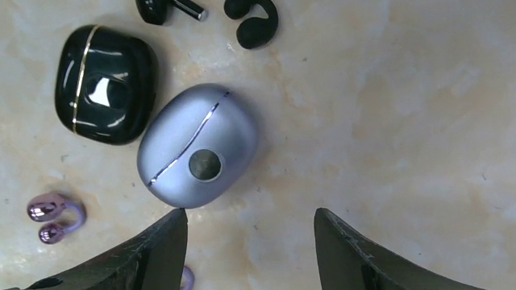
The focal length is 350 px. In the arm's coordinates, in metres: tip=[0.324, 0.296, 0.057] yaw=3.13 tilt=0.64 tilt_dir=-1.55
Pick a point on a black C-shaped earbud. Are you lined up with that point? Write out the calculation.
Black C-shaped earbud: at (255, 31)
Where the gripper would land if it went straight down: (253, 189)
Offset right in the image ~ 0.001 m
Offset up in the image ~ 0.079 m
Image right, in the arm's axes = (cos(yaw), sin(yaw)) = (cos(3.13), sin(3.13)) = (-1.000, 0.012)
Image up, in the arm's axes = (-sin(yaw), cos(yaw)) = (-0.012, -1.000)
Move = offset right * image right + offset up * image up = 0.001 * (-1.000, 0.012) + 0.079 * (-0.012, -1.000) = (-0.002, -0.079) m
New position = tip + move = (0.324, 0.296) + (-0.002, -0.079) = (0.322, 0.217) m
Distance to move = sqrt((-0.002)**2 + (-0.079)**2) = 0.079 m
Lined up (within 0.02 m)? 0.079 >= 0.02, so no
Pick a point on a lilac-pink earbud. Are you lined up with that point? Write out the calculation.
Lilac-pink earbud: at (47, 205)
Where the gripper would land if it went straight down: (253, 189)
Offset right in the image ~ -0.110 m
Offset up in the image ~ -0.008 m
Image right, in the arm's axes = (cos(yaw), sin(yaw)) = (cos(3.13), sin(3.13)) = (-1.000, 0.012)
Image up, in the arm's axes = (-sin(yaw), cos(yaw)) = (-0.012, -1.000)
Move = offset right * image right + offset up * image up = -0.110 * (-1.000, 0.012) + (-0.008) * (-0.012, -1.000) = (0.110, 0.007) m
New position = tip + move = (0.324, 0.296) + (0.110, 0.007) = (0.434, 0.303) m
Distance to move = sqrt(0.110**2 + 0.007**2) = 0.110 m
Lined up (within 0.02 m)? 0.110 >= 0.02, so no
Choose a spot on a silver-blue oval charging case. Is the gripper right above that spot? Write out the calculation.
Silver-blue oval charging case: at (201, 137)
Where the gripper would land if it went straight down: (253, 189)
Offset right in the image ~ -0.023 m
Offset up in the image ~ 0.032 m
Image right, in the arm's axes = (cos(yaw), sin(yaw)) = (cos(3.13), sin(3.13)) = (-1.000, 0.012)
Image up, in the arm's axes = (-sin(yaw), cos(yaw)) = (-0.012, -1.000)
Move = offset right * image right + offset up * image up = -0.023 * (-1.000, 0.012) + 0.032 * (-0.012, -1.000) = (0.023, -0.032) m
New position = tip + move = (0.324, 0.296) + (0.023, -0.032) = (0.347, 0.264) m
Distance to move = sqrt(0.023**2 + (-0.032)**2) = 0.039 m
Lined up (within 0.02 m)? 0.039 >= 0.02, so no
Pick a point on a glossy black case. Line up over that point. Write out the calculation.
Glossy black case: at (115, 101)
Where the gripper would land if it went straight down: (253, 189)
Offset right in the image ~ -0.063 m
Offset up in the image ~ 0.047 m
Image right, in the arm's axes = (cos(yaw), sin(yaw)) = (cos(3.13), sin(3.13)) = (-1.000, 0.012)
Image up, in the arm's axes = (-sin(yaw), cos(yaw)) = (-0.012, -1.000)
Move = offset right * image right + offset up * image up = -0.063 * (-1.000, 0.012) + 0.047 * (-0.012, -1.000) = (0.062, -0.048) m
New position = tip + move = (0.324, 0.296) + (0.062, -0.048) = (0.386, 0.248) m
Distance to move = sqrt(0.062**2 + (-0.048)**2) = 0.078 m
Lined up before the move (within 0.02 m)? 0.078 >= 0.02, so no
